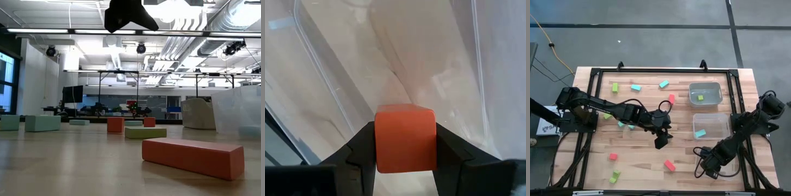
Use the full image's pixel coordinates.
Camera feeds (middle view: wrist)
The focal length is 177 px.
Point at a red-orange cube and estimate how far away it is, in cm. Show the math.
Position in the image: (405, 139)
Edges: (374, 140), (435, 136)
Size in pixels = sqrt((435 - 374)^2 + (140 - 136)^2) = 61 px
Physical size ≈ 2.9 cm
Depth = focal length * physical size / size in pixels = 177 * 2.9 / 61 = 8.4 cm
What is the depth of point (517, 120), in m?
0.147
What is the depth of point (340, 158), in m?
0.063
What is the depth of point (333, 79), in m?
0.152
